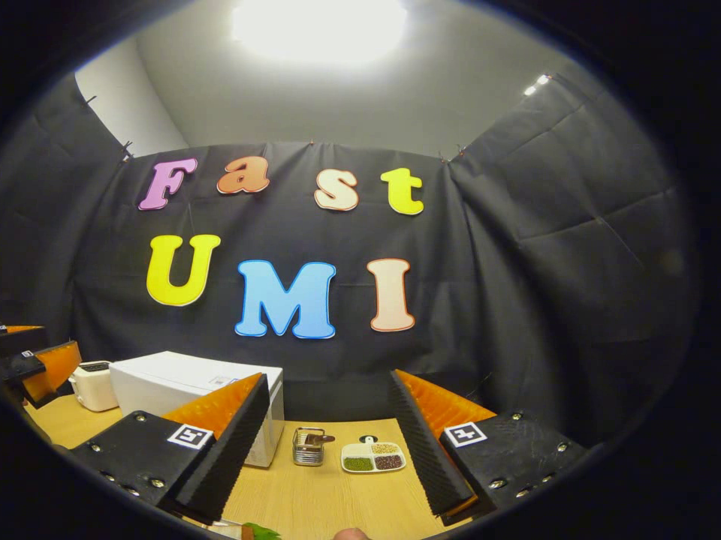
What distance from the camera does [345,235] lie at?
0.90 m

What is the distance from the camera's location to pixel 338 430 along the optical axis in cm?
60.5

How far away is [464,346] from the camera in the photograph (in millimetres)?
799

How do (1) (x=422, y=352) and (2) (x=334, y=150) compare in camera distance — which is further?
(2) (x=334, y=150)

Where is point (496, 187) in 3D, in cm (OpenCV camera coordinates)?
(52.7, -35.5, 76.5)

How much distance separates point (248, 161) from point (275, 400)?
1.05 m

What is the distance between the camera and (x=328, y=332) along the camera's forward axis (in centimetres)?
78.6

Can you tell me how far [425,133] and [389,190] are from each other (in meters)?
1.60

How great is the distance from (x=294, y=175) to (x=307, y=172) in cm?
6.1

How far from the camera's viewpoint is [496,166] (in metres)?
0.74

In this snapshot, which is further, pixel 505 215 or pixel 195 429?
pixel 505 215

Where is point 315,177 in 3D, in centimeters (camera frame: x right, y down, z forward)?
(-18.4, -45.1, 94.5)

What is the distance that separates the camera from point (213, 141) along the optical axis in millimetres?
1848

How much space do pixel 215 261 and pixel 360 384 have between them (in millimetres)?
722

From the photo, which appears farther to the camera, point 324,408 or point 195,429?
point 324,408

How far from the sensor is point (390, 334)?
2.697ft

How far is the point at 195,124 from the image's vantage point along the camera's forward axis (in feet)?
5.07
